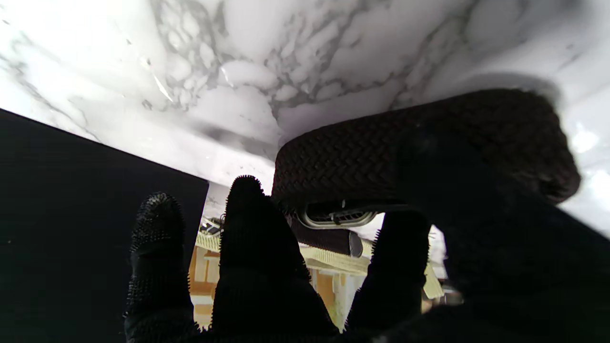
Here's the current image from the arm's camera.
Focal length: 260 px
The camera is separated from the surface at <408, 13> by 7.2 centimetres.
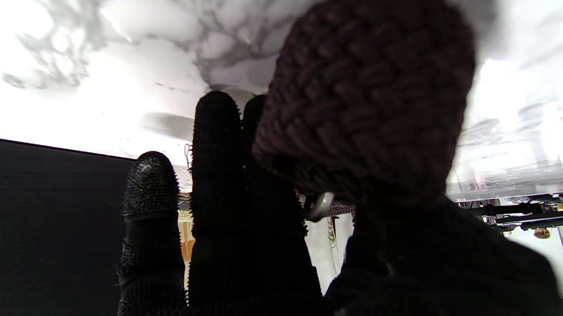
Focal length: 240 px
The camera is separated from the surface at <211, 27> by 6.0 centimetres.
